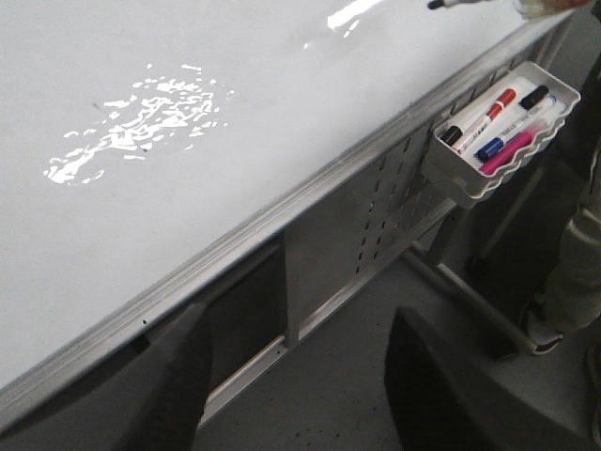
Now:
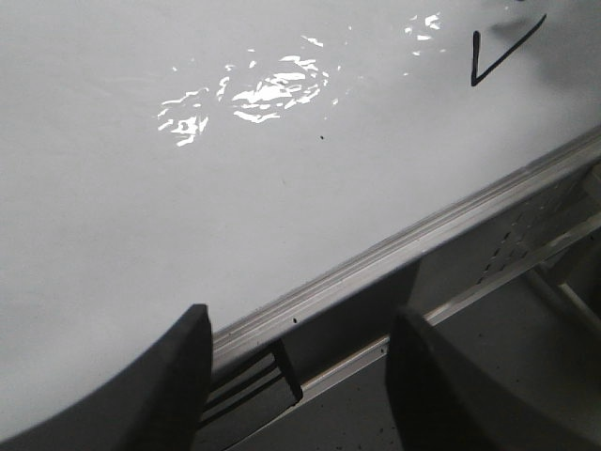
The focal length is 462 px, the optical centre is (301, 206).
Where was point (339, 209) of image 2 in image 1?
[175, 211]
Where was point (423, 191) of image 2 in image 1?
[253, 186]
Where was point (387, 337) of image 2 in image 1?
[281, 337]
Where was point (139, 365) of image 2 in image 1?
on the gripper
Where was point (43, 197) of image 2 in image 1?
out of view
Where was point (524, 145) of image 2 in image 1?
[337, 137]
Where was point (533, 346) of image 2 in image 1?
hidden
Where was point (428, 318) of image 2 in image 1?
[315, 314]
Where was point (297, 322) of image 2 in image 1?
[146, 323]
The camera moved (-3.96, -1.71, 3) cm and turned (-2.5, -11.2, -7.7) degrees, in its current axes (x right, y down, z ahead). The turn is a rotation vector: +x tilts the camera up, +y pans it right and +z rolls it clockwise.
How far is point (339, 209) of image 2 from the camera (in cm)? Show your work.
Match in image 1: (175, 211)
Lens distortion: small
Corrected for the turn = (175, 211) rotated by (2.5, 11.2, 7.7) degrees = (270, 181)
Disparity in x = 270 − 339 = -69 px
Pixels from centre = 270 − 301 = -31 px
Depth = (focal length × move right − pixels from centre × move ahead) ÷ disparity = (462 × (-3.96) − (-31) × 3) ÷ (-69) = (-1829.52 − (-93)) ÷ (-69) = -1736.52 ÷ (-69) = 25.2 cm
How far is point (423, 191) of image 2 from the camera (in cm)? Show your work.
Match in image 1: (253, 186)
Lens distortion: small
Corrected for the turn = (253, 186) rotated by (2.5, 11.2, 7.7) degrees = (348, 166)
Disparity in x = 348 − 423 = -75 px
Pixels from centre = 348 − 301 = 47 px
Depth = (focal length × move right − pixels from centre × move ahead) ÷ disparity = (462 × (-3.96) − 47 × 3) ÷ (-75) = (-1829.52 − 141) ÷ (-75) = -1970.52 ÷ (-75) = 26.3 cm
